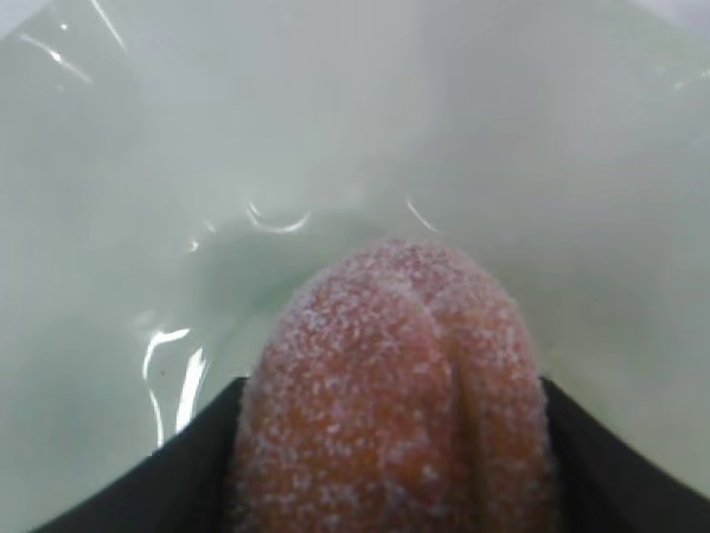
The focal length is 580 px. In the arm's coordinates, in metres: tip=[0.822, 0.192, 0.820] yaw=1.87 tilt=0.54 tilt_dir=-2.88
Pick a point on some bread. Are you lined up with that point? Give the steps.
Bread: at (391, 416)
Spot straight below the gripper: (391, 419)
Gap right in the image ≈ -0.002 m
Gap up in the image ≈ 0.003 m
Image right, in the arm's axes = (cos(yaw), sin(yaw)) = (cos(1.87), sin(1.87)) = (-0.295, 0.956)
Image up, in the arm's axes = (-sin(yaw), cos(yaw)) = (-0.956, -0.295)
Move = gap right × image right + gap up × image up = -0.002 × (-0.295, 0.956) + 0.003 × (-0.956, -0.295) = (-0.002, -0.003) m
New position = tip + move = (0.822, 0.192) + (-0.002, -0.003) = (0.820, 0.189) m
Length of the move = √((-0.002)² + (-0.003)²) = 0.004 m
Lined up (within 0.02 m)? 0.004 < 0.02, so yes
